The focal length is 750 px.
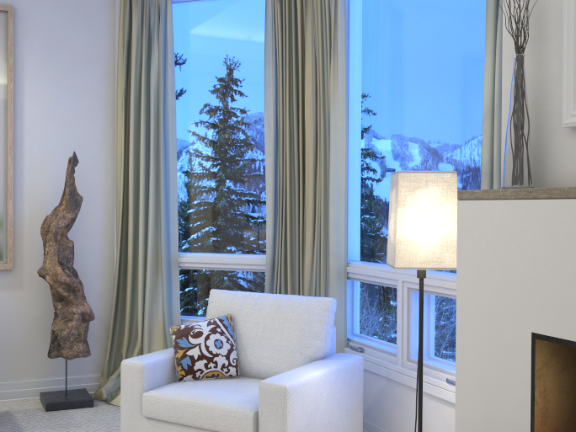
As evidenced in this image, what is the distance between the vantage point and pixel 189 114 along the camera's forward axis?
14.0ft

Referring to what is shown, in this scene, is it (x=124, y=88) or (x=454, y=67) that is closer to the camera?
(x=454, y=67)

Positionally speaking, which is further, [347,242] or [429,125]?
[347,242]

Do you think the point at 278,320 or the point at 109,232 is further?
the point at 109,232

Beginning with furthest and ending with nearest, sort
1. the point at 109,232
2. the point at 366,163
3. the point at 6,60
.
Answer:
the point at 109,232 → the point at 6,60 → the point at 366,163

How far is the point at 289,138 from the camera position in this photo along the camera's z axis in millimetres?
3965

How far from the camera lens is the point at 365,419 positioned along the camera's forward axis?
349 centimetres

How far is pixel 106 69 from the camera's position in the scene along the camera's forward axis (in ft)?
14.2

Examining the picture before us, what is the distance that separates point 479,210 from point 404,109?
1.40 metres

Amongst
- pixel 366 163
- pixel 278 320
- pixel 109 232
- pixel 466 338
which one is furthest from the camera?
pixel 109 232

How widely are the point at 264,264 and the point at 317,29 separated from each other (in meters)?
1.27

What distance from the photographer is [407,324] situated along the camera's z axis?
321 centimetres

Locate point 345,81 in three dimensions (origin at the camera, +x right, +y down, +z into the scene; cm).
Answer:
(28, -65, 364)

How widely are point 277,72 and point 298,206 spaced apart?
2.38 ft

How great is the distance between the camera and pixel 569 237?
5.72 feet

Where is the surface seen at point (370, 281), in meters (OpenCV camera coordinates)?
(0.38, 0.31, 3.49)

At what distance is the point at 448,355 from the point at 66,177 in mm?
2271

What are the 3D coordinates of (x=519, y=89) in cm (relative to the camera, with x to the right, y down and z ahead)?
(59, -32, 194)

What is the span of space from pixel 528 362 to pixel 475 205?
44 cm

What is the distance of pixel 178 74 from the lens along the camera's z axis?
14.1 ft

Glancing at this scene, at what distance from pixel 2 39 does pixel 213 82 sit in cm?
119

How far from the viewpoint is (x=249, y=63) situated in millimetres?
4158

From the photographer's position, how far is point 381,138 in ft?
11.6
